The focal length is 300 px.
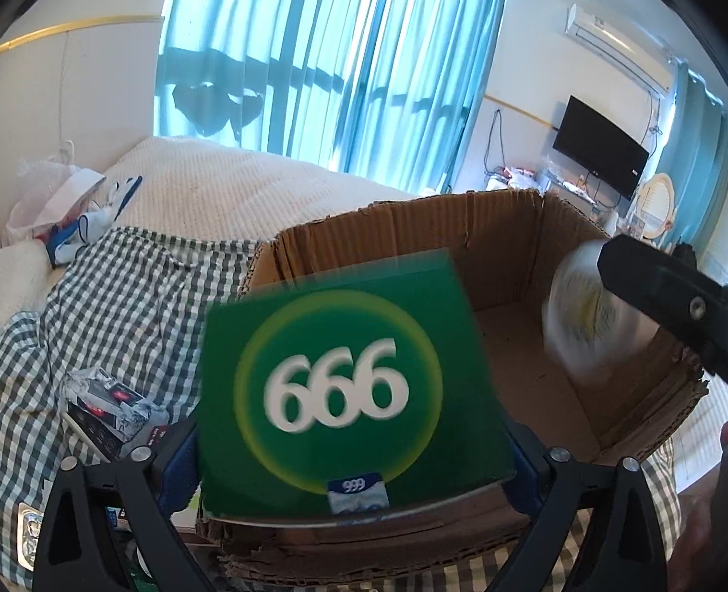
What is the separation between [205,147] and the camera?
1.867 ft

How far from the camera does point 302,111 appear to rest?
57.86 inches

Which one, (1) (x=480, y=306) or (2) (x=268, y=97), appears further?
(2) (x=268, y=97)

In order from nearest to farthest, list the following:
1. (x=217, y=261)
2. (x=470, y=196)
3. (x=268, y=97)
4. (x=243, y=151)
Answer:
(x=470, y=196) → (x=217, y=261) → (x=243, y=151) → (x=268, y=97)

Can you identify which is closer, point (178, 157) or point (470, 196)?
point (470, 196)

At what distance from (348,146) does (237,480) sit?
2343 mm

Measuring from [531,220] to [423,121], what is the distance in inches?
78.42

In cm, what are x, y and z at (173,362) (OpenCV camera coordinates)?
(-21.2, 7.2, 27.5)

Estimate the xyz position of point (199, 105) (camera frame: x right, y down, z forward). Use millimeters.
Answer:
(-603, -730, 820)

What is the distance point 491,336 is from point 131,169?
78.2 centimetres

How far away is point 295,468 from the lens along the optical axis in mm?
71

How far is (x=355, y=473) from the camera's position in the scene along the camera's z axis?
69 millimetres

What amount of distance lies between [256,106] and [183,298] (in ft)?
3.67

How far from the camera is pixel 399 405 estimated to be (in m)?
0.08

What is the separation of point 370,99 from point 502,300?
2125mm

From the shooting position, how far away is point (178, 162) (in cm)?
49.1

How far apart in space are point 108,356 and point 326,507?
33.0 cm

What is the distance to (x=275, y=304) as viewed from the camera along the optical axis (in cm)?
9.3

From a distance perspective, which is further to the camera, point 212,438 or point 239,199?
point 239,199

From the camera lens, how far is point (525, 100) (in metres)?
1.42

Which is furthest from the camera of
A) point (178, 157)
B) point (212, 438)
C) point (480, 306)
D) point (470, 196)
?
point (178, 157)

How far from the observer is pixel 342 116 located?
1.89 m

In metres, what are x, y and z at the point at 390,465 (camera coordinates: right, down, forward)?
(0.008, 0.045, 0.070)
